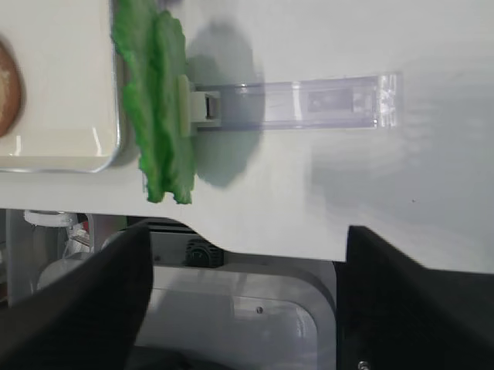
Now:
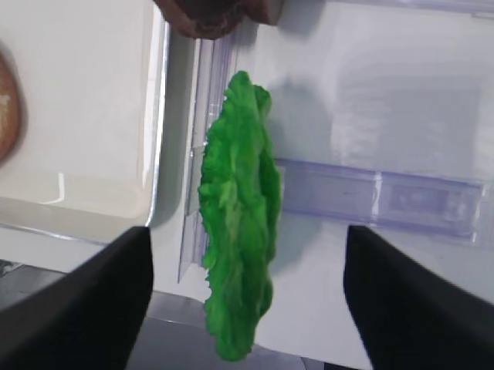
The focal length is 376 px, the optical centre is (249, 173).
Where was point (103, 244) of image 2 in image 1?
[84, 173]
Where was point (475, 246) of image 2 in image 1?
[383, 128]
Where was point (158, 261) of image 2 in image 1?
[135, 191]
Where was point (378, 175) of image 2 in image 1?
[296, 84]
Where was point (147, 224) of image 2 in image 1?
[116, 152]
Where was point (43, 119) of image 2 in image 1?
[36, 88]
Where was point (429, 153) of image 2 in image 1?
[331, 60]
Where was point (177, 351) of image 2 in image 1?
[194, 321]
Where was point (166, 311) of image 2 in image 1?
[180, 285]
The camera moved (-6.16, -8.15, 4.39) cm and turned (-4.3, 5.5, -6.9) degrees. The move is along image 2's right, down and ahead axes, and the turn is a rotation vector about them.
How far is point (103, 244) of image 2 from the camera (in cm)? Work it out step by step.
Same point in image 1: (84, 173)
Lens distortion: small
With the camera's turn undone = (84, 173) rotated by (4.3, -5.5, 6.9) degrees = (41, 121)
Disparity in y = 121 − 244 = -123 px
Pixels from centre = 121 − 173 = -52 px
Depth = (focal length × move down − pixels from centre × move ahead) ÷ disparity = (376 × (-8.15) − (-52) × 4.39) ÷ (-123) = (-3064.4 − (-228.28)) ÷ (-123) = -2836.12 ÷ (-123) = 23.1 cm
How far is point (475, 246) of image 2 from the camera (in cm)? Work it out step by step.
Same point in image 1: (383, 128)
Lens distortion: small
With the camera's turn undone = (383, 128) rotated by (4.3, -5.5, 6.9) degrees = (351, 115)
Disparity in y = 115 − 246 = -131 px
Pixels from centre = 115 − 173 = -58 px
Depth = (focal length × move down − pixels from centre × move ahead) ÷ disparity = (376 × (-8.15) − (-58) × 4.39) ÷ (-131) = (-3064.4 − (-254.62)) ÷ (-131) = -2809.78 ÷ (-131) = 21.4 cm
